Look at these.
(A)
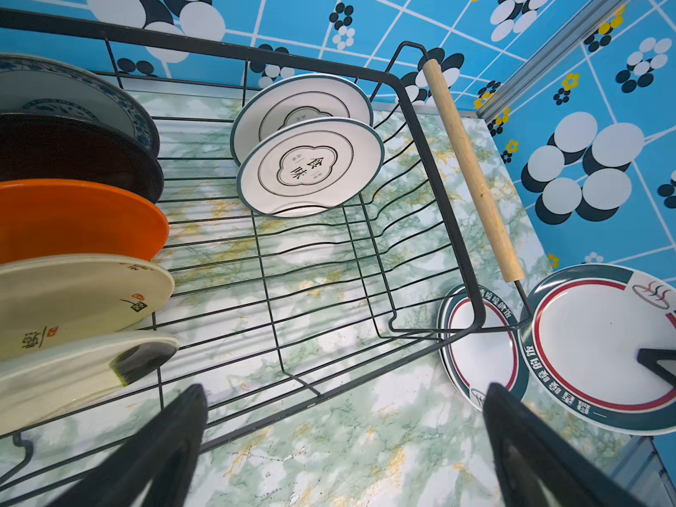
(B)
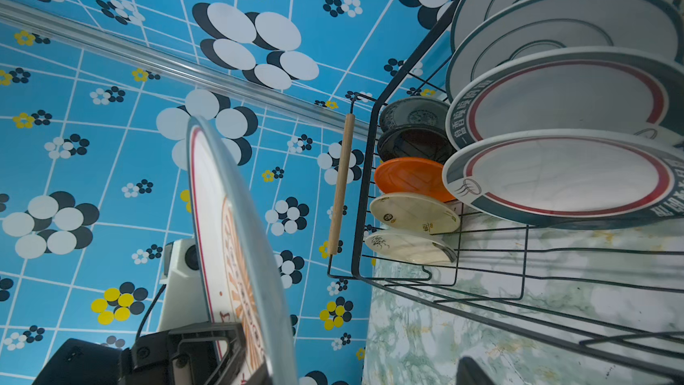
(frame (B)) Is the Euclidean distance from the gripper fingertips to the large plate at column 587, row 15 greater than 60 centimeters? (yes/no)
No.
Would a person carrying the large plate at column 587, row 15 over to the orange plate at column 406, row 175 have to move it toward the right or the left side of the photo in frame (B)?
Left.
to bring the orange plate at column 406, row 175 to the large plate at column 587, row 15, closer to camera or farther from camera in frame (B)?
Closer.
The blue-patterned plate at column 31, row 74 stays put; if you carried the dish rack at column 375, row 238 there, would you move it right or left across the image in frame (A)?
Left.
